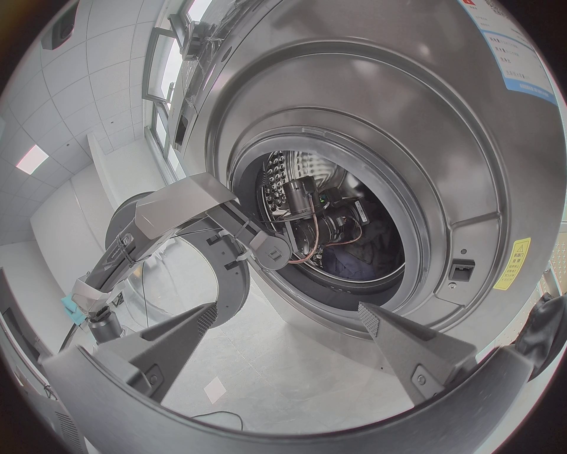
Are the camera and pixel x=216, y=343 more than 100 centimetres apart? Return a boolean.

False

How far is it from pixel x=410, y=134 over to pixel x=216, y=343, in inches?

Roughly 33.7 inches.

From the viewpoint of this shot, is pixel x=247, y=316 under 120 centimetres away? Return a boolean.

True

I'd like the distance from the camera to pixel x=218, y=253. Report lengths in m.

Roughly 0.342 metres.

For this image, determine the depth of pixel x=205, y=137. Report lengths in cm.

Roughly 20.3 centimetres.

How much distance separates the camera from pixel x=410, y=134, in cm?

Roughly 7.3 centimetres.

